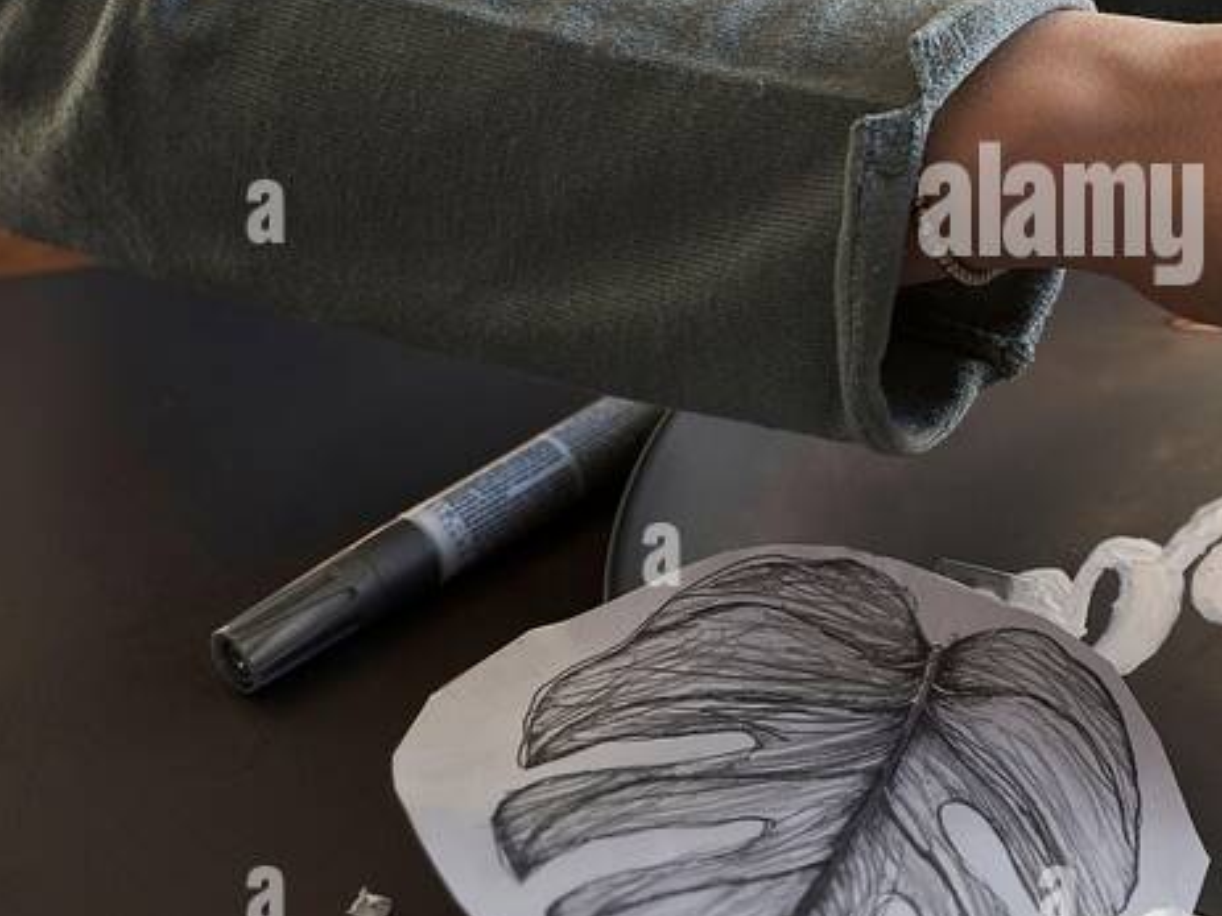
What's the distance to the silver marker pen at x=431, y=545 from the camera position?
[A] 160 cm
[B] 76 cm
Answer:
[B] 76 cm
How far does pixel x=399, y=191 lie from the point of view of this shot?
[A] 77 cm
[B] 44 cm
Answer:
[A] 77 cm
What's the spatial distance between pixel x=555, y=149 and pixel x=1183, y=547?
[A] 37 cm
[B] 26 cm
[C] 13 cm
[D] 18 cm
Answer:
[C] 13 cm
